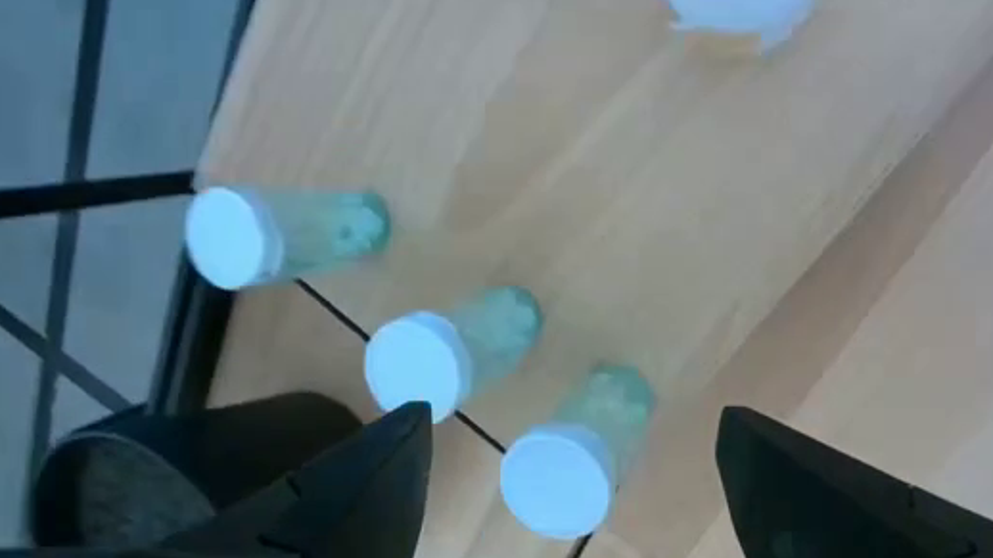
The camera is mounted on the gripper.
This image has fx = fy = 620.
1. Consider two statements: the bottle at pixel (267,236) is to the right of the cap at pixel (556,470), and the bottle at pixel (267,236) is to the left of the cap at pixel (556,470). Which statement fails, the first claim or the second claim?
the first claim
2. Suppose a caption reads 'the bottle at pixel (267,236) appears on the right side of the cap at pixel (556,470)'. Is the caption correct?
no
